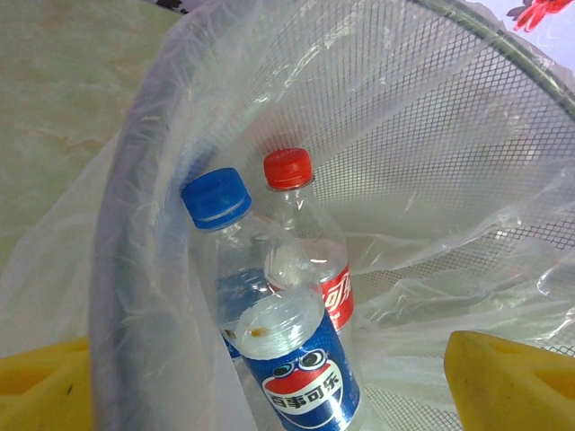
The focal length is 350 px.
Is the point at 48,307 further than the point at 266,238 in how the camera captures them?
Yes

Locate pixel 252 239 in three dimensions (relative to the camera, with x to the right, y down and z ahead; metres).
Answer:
(-0.018, 0.012, 0.176)

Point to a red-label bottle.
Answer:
(305, 247)

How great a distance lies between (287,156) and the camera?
222mm

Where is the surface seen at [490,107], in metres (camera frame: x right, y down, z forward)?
(0.120, -0.064, 0.207)

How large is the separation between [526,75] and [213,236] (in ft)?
0.615

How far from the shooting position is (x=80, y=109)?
352mm

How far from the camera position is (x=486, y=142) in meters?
0.226

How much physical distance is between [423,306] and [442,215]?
7.7cm

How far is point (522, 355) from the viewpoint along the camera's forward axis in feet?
0.244

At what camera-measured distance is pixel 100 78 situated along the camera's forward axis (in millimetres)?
375

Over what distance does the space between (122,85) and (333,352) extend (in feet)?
1.158

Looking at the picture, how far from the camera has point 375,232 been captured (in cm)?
29.6

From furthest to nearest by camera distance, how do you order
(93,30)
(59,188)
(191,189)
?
1. (93,30)
2. (59,188)
3. (191,189)

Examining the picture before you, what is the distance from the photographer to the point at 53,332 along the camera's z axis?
0.274 meters

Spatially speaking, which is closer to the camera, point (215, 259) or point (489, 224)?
point (215, 259)

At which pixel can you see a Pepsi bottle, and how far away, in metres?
(304,382), 0.191 metres

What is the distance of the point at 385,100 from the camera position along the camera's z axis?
0.720 ft

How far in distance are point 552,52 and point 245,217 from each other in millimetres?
739
